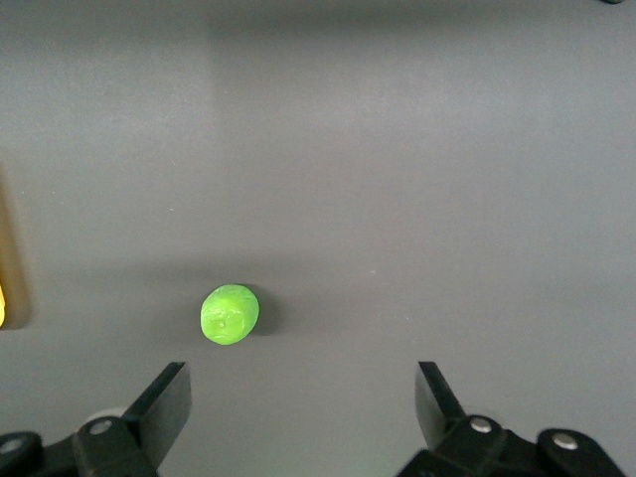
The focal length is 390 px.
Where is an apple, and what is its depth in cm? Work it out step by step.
Pixel: (230, 314)
Opposite edges: (205, 337), (251, 291)
Apparent size = √((251 - 205)² + (337 - 291)²) = 65 px
Actual size ≈ 8.5 cm
Depth = focal length × actual size / apparent size = 390 × 8.5 / 65 = 51.0 cm
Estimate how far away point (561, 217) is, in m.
0.522
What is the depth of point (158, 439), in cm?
12.4
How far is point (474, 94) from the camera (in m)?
0.489
